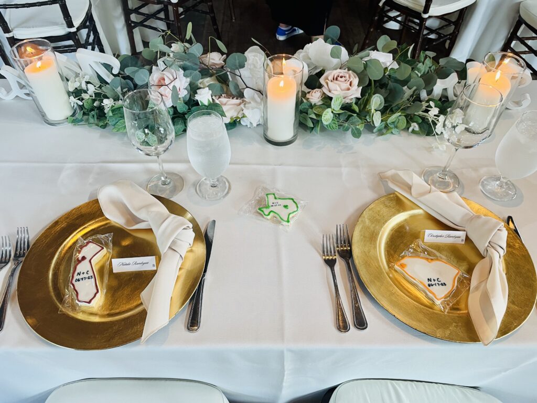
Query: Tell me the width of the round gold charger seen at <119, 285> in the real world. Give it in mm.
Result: Roughly 312 mm
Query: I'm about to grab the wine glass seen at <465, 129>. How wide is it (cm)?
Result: Roughly 8.5 cm
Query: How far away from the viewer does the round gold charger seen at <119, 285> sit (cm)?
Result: Roughly 84.6 cm
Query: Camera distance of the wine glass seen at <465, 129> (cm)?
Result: Roughly 96.3 cm
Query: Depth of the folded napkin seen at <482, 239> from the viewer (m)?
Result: Roughly 0.862 m
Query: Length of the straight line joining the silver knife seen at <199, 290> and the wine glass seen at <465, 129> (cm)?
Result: Roughly 57.3 cm
